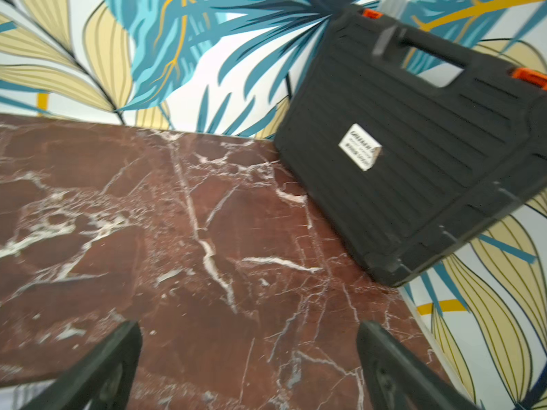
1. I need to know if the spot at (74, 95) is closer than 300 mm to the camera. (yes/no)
No
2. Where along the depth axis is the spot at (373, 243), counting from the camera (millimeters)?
368 mm
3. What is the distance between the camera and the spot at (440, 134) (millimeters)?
305 mm
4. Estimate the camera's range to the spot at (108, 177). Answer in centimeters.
37.3 cm
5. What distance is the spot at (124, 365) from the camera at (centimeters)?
8.0 cm
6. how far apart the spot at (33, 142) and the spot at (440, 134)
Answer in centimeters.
64.3 cm
